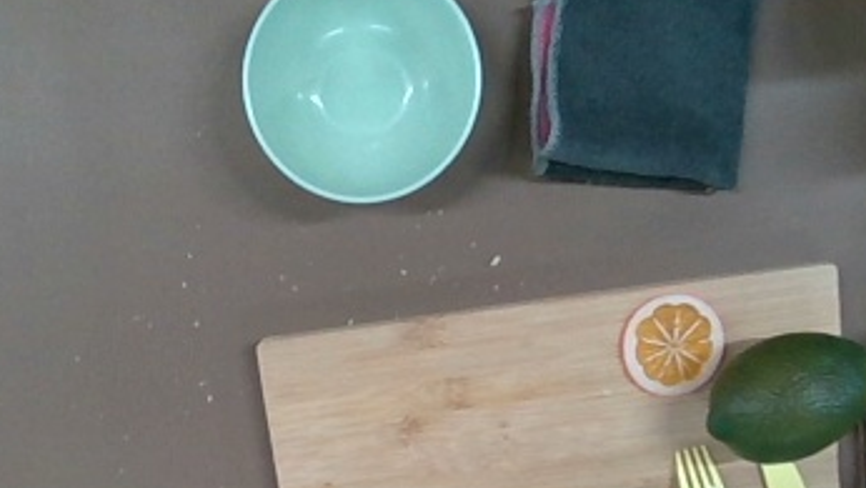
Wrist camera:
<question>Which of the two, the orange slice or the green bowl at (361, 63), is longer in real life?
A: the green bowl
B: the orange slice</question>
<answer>A</answer>
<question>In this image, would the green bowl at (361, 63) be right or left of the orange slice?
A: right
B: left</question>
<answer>B</answer>
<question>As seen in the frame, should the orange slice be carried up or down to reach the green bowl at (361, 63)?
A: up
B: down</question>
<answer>A</answer>
